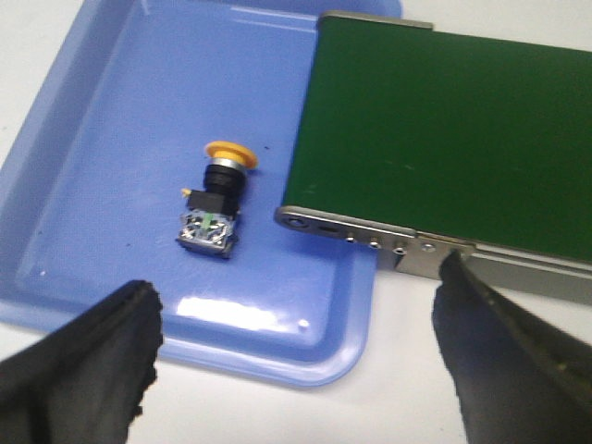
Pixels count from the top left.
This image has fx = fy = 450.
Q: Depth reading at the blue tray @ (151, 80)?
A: Looks like 0.374 meters.
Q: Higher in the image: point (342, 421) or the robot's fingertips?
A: The robot's fingertips are higher in the image.
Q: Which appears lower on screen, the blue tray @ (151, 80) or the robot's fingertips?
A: In the frame, the robot's fingertips appear lower than the blue tray @ (151, 80).
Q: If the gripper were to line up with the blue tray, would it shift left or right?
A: Hmm, left.
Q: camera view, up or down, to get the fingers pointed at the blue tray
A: Up, in its own frame.
